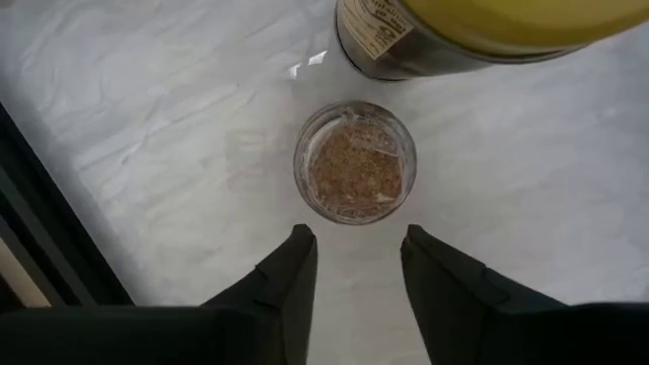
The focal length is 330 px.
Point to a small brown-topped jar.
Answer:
(354, 161)

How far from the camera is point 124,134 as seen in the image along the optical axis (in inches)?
5.61

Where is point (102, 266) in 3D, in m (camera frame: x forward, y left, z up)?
(0.155, 0.107, -0.039)

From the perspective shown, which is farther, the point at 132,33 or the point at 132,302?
the point at 132,302

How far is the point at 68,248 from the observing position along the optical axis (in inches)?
5.72

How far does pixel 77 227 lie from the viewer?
0.15 metres

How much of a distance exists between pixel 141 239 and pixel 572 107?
208 mm

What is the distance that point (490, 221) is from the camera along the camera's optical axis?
159 mm

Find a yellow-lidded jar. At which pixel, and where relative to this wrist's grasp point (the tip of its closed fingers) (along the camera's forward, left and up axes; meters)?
(477,29), offset (-0.068, -0.009, 0.039)

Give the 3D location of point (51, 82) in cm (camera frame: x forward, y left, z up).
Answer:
(13.5, 11.5, 4.3)

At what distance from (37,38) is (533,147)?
21.7cm

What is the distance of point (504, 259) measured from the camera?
0.17m

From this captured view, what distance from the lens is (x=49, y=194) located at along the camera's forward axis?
0.14 m

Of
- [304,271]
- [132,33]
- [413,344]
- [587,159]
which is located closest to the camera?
[304,271]

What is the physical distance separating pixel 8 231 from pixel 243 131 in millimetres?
109

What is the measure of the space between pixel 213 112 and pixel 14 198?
9.0cm

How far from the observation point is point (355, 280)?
164 mm

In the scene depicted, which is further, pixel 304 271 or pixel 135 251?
pixel 135 251

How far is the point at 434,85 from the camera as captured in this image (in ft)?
0.47
